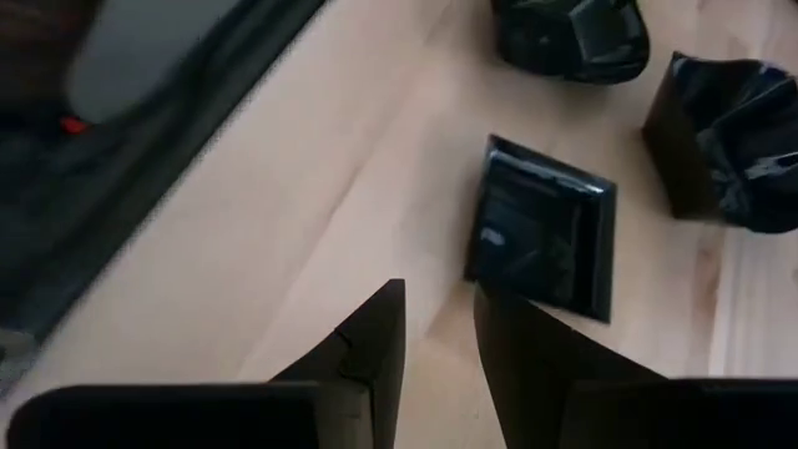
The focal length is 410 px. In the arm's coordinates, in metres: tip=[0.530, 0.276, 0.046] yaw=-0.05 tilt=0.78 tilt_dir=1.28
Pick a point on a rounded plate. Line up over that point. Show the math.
Rounded plate: at (574, 30)
Going straight down, the gripper lands at: (408, 319)
Gap right in the image ~ 0.075 m
Gap up in the image ~ 0.136 m
Image right, in the arm's axes = (cos(yaw), sin(yaw)) = (cos(-0.05), sin(-0.05)) = (0.999, -0.050)
Image up, in the arm's axes = (-sin(yaw), cos(yaw)) = (0.050, 0.999)
Move = gap right * image right + gap up * image up = 0.075 * (0.999, -0.050) + 0.136 * (0.050, 0.999) = (0.082, 0.132) m
Goal = tip + move = (0.530, 0.276) + (0.082, 0.132) = (0.612, 0.408) m
Length of the move = sqrt(0.082**2 + 0.132**2) = 0.155 m
Lined up to begin with (within 0.02 m)? 0.155 >= 0.02, so no
